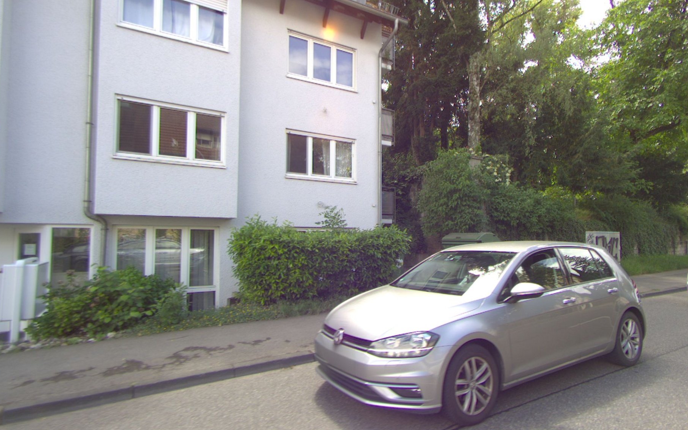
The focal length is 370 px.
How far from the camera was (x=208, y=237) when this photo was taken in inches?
422

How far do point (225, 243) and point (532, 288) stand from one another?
5827 mm

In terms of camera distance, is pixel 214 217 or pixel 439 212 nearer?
pixel 214 217

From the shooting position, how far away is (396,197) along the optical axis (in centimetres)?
1507

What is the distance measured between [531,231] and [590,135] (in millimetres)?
3758

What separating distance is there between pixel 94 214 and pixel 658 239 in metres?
24.4

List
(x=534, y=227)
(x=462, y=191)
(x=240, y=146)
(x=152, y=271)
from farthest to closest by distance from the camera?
(x=534, y=227)
(x=462, y=191)
(x=240, y=146)
(x=152, y=271)

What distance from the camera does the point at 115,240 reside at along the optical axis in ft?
27.2

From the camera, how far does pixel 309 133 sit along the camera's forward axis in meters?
10.4

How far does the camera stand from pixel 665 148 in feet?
65.7

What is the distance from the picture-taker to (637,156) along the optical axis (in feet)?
70.6

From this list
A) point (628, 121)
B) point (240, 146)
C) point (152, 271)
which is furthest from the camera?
point (628, 121)

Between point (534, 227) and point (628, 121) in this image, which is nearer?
point (534, 227)

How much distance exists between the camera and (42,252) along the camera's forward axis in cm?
747

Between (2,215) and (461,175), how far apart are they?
1056 centimetres

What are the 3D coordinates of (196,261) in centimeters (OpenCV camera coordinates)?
(-360, 110, 915)

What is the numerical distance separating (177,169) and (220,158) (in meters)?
0.99

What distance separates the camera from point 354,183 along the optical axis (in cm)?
1102

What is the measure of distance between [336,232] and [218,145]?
11.4ft

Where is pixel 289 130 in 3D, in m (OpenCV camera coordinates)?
(-1.47, -2.19, 10.14)

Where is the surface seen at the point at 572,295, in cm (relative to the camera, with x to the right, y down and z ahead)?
(235, 80, 380)

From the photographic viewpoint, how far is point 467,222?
11.2 metres

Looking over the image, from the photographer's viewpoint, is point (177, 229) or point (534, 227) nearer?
point (177, 229)
